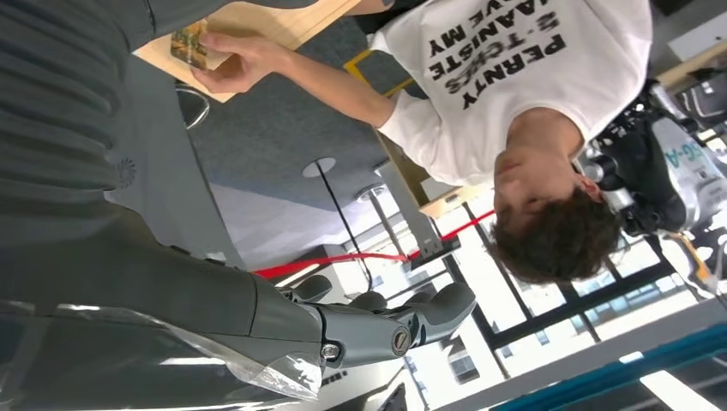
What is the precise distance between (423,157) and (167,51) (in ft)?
1.758

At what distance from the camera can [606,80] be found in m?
0.709

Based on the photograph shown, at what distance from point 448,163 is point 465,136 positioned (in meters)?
0.073

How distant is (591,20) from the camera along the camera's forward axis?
0.713 meters

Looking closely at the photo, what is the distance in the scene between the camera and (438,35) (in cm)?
83.1

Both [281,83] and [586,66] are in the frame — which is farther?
[281,83]

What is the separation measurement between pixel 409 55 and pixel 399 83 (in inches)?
66.25

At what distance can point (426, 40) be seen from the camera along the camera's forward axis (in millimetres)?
843

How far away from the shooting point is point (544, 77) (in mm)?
728

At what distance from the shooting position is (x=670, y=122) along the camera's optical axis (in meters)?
1.418

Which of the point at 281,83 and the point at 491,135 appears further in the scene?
the point at 281,83

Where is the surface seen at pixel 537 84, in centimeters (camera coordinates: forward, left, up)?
(73.2, -34.8, 25.1)

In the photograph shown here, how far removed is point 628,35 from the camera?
700 millimetres

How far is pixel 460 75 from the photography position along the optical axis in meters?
0.810

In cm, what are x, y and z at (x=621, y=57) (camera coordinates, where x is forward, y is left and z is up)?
(70.2, -49.7, 29.3)

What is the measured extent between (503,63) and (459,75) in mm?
95
